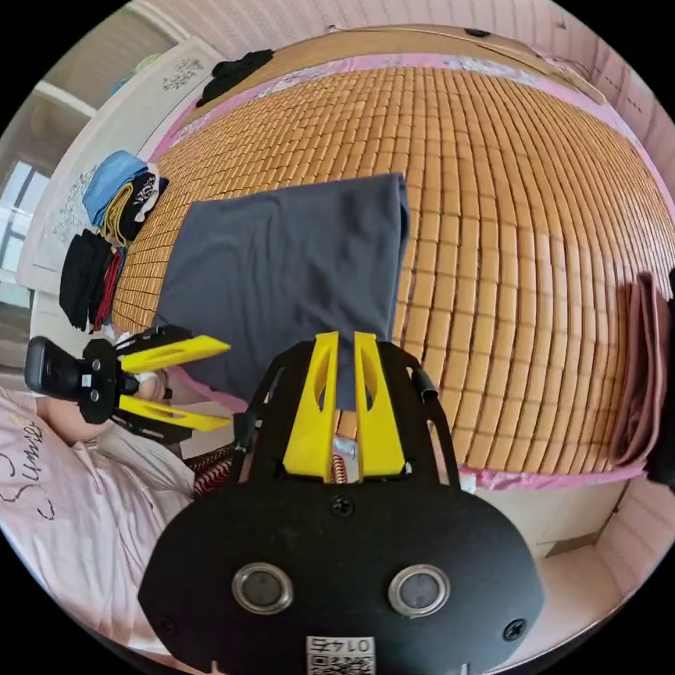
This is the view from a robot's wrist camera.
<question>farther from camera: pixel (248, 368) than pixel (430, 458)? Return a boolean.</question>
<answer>true</answer>
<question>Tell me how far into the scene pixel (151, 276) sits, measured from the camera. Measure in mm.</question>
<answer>approximately 372 mm</answer>
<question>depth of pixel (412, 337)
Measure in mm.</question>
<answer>approximately 195 mm</answer>
